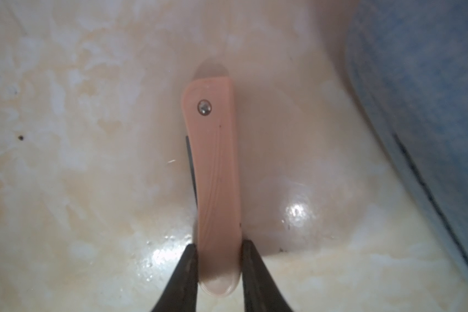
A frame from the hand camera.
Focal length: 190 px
### How long is the salmon-pink fruit knife at (207, 101) please (inches)? Tell me briefly.
Maybe 4.1 inches.

### Guess how far the salmon-pink fruit knife at (207, 101) is from the lens. Answer in inches. Tell me briefly.
Roughly 3.2 inches.

### Does the width of the salmon-pink fruit knife at (207, 101) exceed 2.1 inches? Reply YES or NO.
NO

